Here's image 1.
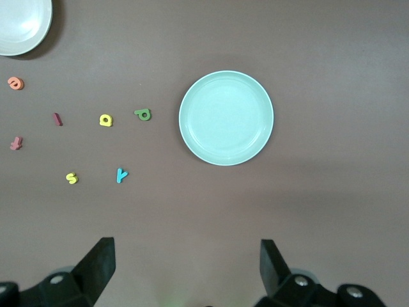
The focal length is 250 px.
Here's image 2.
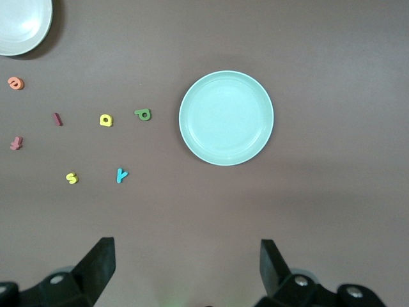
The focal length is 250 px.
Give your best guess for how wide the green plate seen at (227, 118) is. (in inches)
7.9
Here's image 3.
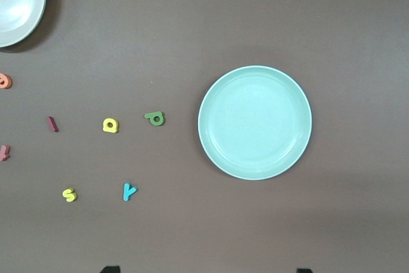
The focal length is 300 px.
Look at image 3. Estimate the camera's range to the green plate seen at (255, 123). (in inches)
21.2
